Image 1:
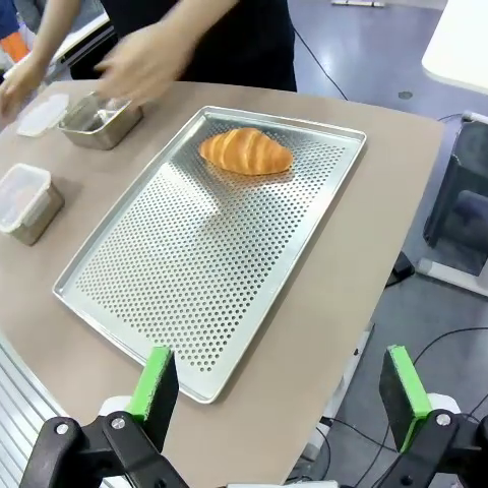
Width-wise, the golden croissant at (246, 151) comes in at 6.7 centimetres.
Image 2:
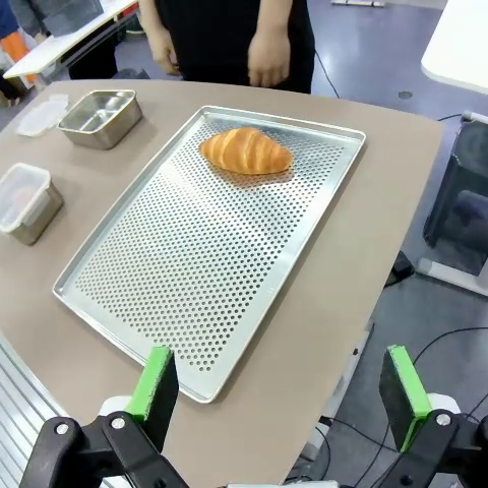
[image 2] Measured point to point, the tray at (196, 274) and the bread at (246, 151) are 17.6 centimetres apart.
